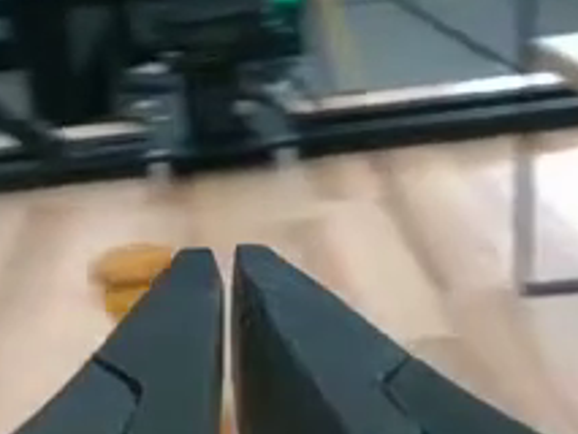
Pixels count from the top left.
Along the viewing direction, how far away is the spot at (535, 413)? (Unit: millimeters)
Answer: 429 millimeters
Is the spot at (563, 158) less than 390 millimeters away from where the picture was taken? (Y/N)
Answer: N
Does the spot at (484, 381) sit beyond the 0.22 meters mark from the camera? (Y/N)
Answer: Y
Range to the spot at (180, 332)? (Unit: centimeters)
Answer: 8 centimeters
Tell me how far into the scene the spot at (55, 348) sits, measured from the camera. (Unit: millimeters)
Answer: 502 millimeters
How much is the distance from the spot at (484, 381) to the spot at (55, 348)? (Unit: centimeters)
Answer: 23 centimeters
